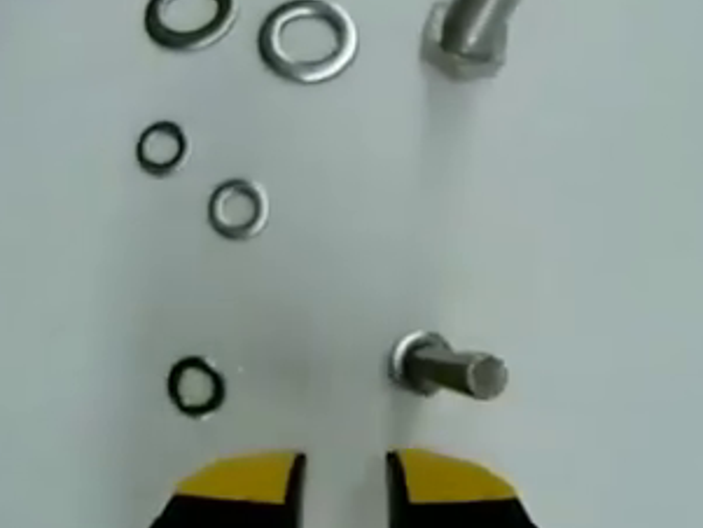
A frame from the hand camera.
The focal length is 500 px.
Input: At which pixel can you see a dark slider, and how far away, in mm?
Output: I can't answer that: there isn't a dark slider in the photo.
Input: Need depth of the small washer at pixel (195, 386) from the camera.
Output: I'd say 144 millimetres.
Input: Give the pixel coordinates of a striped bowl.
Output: I don't see the striped bowl anywhere in the frame.
